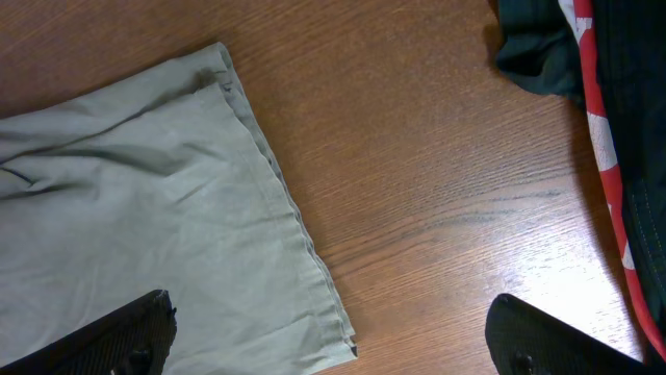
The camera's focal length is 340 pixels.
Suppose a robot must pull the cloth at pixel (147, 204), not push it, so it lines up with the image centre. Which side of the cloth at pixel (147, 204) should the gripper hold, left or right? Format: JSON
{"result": "right"}
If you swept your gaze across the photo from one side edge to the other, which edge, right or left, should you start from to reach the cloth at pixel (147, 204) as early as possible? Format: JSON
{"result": "left"}
